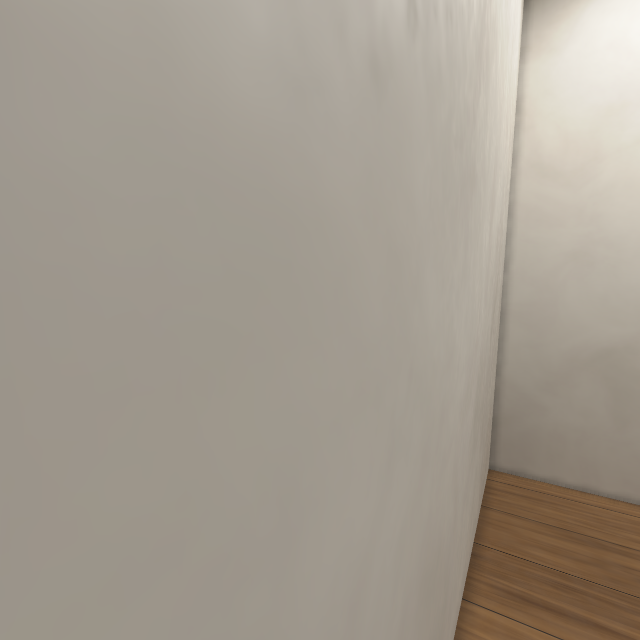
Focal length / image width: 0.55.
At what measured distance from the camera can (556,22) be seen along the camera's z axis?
1683 mm

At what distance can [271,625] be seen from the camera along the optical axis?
0.486 feet

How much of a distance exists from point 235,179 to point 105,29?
4.5cm

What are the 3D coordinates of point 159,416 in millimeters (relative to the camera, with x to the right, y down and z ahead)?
(-42, 25, 94)

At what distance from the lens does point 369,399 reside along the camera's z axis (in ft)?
0.761

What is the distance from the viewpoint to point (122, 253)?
0.083 metres

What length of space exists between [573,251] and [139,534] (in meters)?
1.990

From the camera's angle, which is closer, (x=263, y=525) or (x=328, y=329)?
(x=263, y=525)

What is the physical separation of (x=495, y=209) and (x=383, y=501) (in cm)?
101.7

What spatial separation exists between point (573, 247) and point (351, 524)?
73.67 inches

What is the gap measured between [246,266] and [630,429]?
201.0 cm

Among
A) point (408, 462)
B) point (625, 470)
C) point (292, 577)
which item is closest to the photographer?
point (292, 577)

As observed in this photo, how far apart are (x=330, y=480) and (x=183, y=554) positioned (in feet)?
0.317

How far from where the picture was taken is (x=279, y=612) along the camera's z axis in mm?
153

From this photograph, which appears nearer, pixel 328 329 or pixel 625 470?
pixel 328 329

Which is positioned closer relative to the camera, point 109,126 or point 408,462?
point 109,126

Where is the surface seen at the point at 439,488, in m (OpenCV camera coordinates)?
(0.166, 0.234, 0.502)

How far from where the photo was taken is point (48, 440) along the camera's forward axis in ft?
0.236

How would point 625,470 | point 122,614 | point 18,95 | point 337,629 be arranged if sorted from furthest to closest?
point 625,470
point 337,629
point 122,614
point 18,95

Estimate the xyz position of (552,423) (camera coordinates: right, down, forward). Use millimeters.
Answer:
(1073, 477, 1671)

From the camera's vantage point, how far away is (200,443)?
0.352ft

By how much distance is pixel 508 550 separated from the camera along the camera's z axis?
1.160m

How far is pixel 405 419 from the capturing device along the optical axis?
1.032 ft
